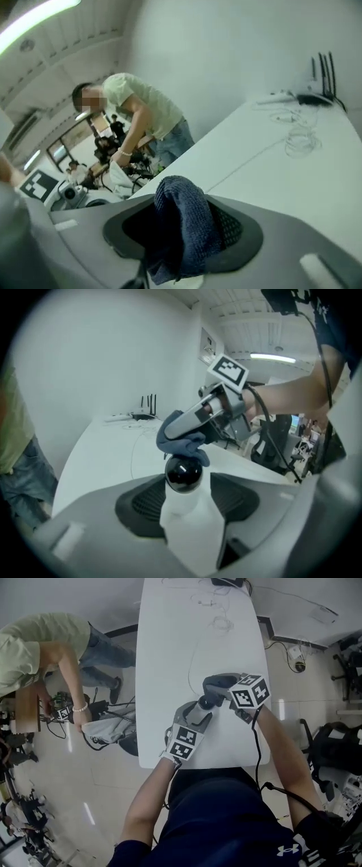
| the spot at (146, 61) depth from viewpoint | 51.2 inches |
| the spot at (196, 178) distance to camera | 11.7 inches |
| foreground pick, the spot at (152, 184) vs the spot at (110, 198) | the spot at (110, 198) |
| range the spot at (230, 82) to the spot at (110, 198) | 38.9 inches |
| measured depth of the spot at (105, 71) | 88.9 inches |
